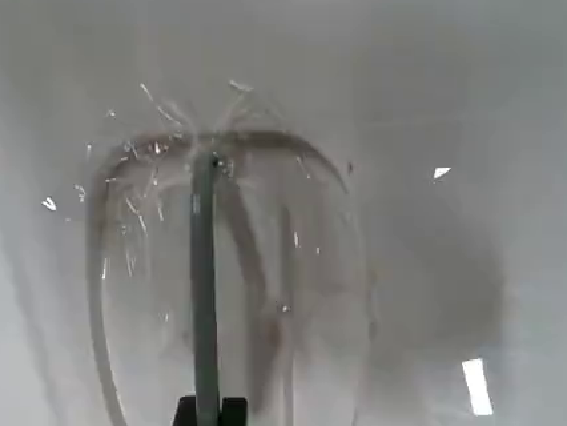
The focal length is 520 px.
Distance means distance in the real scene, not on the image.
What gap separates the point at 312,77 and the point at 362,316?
61 mm

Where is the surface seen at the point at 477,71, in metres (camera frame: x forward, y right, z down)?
(0.121, 0.043, -0.032)

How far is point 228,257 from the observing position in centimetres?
13.0

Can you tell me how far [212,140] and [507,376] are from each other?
94 millimetres

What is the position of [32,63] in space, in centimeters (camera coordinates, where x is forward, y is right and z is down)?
(13.3, -6.6, -4.0)

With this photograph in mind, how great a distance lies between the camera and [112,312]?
13.9cm

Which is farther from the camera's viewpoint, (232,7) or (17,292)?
(17,292)

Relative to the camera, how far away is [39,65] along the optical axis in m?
0.133

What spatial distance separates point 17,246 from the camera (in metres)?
0.143

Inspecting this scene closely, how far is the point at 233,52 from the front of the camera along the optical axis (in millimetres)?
128

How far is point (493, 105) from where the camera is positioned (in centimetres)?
12.1

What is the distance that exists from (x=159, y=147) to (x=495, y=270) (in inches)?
3.48

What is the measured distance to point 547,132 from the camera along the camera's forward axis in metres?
0.120

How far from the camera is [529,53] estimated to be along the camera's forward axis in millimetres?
117

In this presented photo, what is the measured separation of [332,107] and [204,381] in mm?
72

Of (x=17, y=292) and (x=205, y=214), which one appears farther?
(x=17, y=292)

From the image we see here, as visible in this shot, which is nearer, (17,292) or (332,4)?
(332,4)

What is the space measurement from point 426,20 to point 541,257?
61 millimetres

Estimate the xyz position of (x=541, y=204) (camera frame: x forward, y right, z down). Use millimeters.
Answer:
(122, 59, -2)

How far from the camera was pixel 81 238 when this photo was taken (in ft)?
0.457
